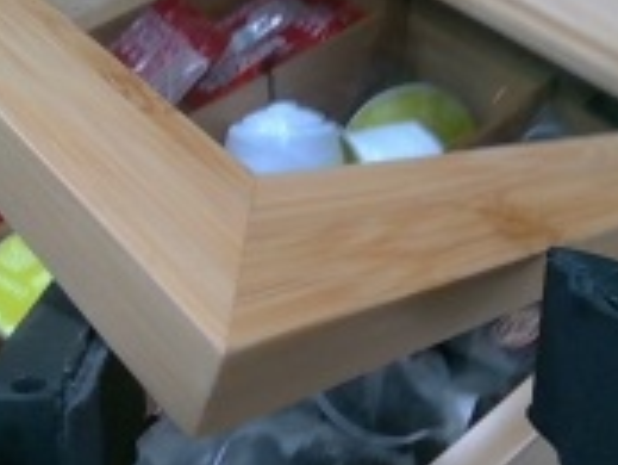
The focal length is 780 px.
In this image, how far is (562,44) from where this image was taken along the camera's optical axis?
0.27 meters

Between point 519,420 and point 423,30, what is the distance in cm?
16.9

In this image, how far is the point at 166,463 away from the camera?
199 mm

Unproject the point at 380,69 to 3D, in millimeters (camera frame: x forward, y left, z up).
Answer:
(309, -28, 64)

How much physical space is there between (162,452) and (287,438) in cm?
3.4

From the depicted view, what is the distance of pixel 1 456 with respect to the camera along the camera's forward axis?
6.7cm

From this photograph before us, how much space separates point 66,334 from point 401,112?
0.715 feet

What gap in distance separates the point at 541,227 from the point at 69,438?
85 millimetres

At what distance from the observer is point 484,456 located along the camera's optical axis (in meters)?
0.18

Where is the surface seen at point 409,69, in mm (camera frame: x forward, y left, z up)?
(314, -40, 65)

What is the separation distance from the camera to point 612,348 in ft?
0.27

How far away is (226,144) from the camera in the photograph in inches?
10.36

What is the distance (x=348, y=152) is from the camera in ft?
0.86

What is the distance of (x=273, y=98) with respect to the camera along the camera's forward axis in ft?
0.91

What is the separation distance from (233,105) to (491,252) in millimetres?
177

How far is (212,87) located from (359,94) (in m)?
0.06

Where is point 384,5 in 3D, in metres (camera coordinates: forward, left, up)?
(0.304, -0.029, 0.088)

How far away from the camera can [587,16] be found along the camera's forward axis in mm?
418
